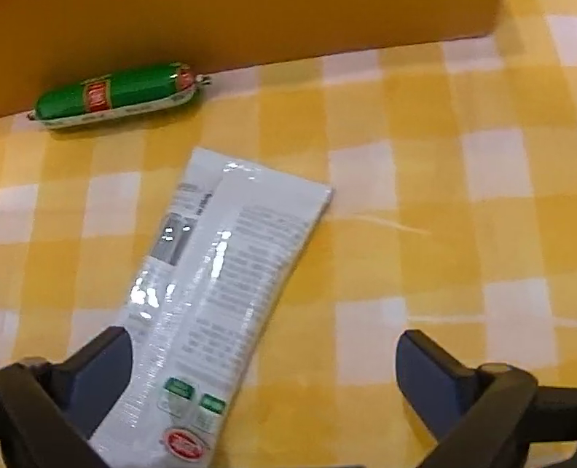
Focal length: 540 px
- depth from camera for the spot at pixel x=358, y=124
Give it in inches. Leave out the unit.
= 9.1
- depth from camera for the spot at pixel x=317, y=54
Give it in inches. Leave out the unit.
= 9.7
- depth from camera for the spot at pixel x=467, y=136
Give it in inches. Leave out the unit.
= 8.6
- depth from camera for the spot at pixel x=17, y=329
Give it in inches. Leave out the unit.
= 8.8
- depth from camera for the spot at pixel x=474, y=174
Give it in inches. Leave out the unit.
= 8.4
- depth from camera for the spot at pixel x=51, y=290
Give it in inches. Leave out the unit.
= 9.0
